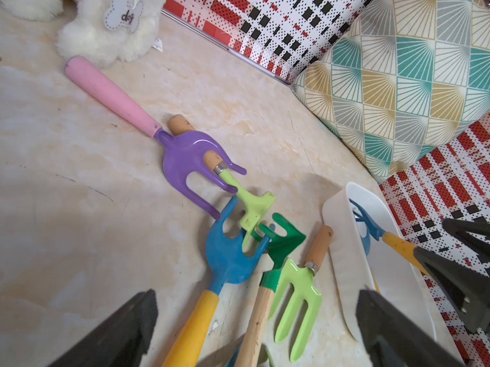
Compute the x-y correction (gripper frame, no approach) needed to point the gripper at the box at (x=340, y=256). right: 13.6 cm, then down: 16.9 cm
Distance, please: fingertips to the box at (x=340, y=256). 29.0 cm
